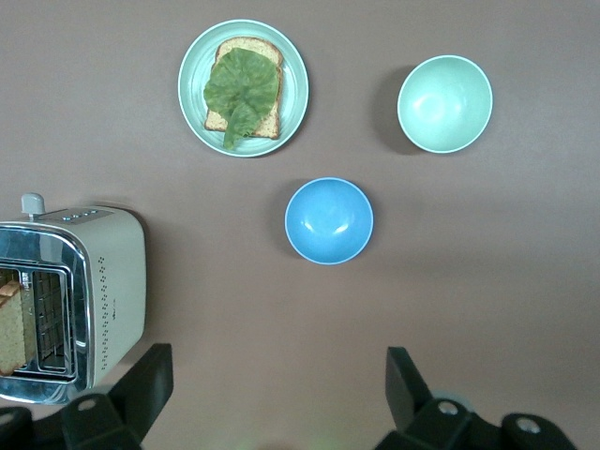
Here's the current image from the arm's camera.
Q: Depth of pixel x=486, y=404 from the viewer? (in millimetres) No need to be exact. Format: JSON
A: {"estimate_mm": 672}
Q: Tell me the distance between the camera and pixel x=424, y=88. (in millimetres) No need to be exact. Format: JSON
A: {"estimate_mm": 547}
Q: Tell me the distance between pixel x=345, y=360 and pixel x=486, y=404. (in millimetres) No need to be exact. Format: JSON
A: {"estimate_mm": 279}
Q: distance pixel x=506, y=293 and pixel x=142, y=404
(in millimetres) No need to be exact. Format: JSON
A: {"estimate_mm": 652}
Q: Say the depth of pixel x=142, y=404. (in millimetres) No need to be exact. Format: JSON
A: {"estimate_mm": 123}
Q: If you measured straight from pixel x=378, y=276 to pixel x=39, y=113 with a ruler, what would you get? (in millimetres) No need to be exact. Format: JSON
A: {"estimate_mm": 622}
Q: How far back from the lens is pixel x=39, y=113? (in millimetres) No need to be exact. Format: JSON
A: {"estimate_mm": 587}
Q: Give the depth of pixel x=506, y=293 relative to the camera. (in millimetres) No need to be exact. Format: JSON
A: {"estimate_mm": 628}
